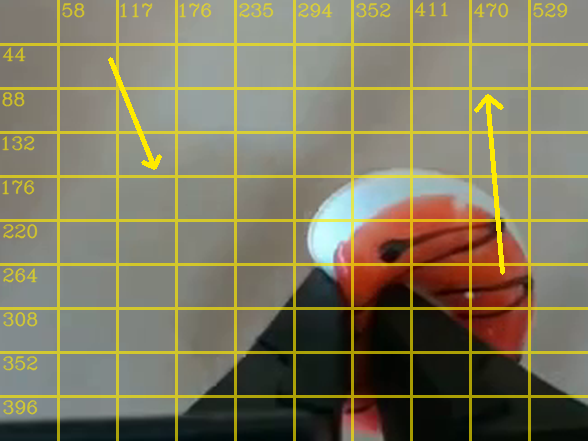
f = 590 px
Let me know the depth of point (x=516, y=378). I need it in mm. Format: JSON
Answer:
{"estimate_mm": 68}
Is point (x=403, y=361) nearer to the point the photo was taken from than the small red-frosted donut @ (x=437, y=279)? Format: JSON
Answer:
{"estimate": true}
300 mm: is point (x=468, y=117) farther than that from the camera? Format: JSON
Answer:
{"estimate": false}
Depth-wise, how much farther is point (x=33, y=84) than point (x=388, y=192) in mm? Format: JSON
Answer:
{"estimate_mm": 50}
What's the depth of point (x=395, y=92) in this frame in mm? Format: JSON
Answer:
{"estimate_mm": 180}
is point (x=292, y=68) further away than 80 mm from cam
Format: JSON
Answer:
{"estimate": true}
